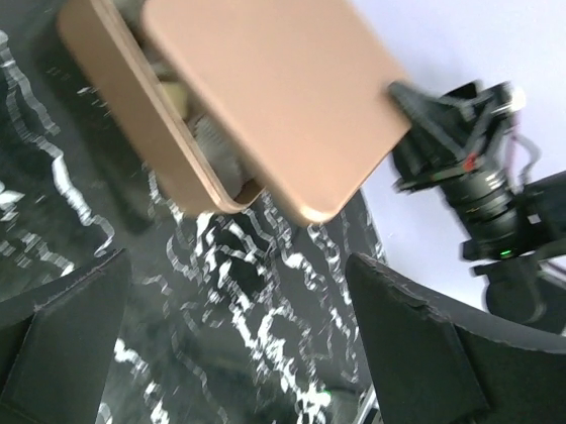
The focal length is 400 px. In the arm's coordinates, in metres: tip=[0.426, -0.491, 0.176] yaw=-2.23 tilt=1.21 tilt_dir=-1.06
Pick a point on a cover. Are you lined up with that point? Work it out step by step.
Cover: pixel (273, 78)
Spot straight below the gripper: (66, 270)
Error right in the image ≈ 0.081 m
Error up in the image ≈ 0.129 m
Image right, in the arm's axes = (cos(yaw), sin(yaw)) = (cos(-2.23), sin(-2.23)) = (-0.612, -0.790)
Image up, in the arm's axes = (-sin(yaw), cos(yaw)) = (0.790, -0.612)
Move = error right · image right + error up · image up = 0.081 · (-0.612, -0.790) + 0.129 · (0.790, -0.612) = (0.052, -0.143) m
Goal = tip + move = (0.426, -0.491) + (0.052, -0.143) = (0.478, -0.634) m
Distance to move = √(0.052² + (-0.143)²) = 0.152 m
Lined up (within 0.02 m)? 0.152 ≥ 0.02, so no
